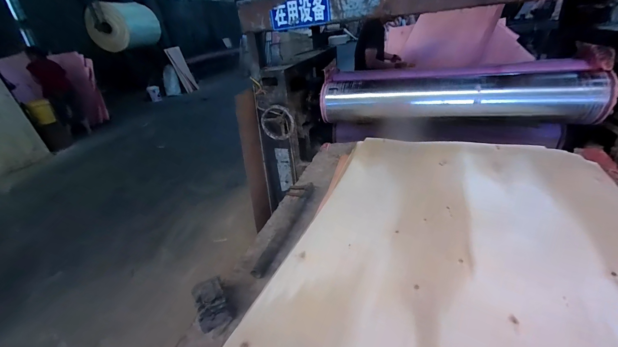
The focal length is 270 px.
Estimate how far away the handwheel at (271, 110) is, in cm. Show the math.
Edges: (277, 104), (277, 140)
Physical span ≈ 16.7 cm
Span in the image = 140 - 104 = 36 px
Depth = focal length × physical span / span in the image = 270 × 16.7 / 36 = 125.2 cm
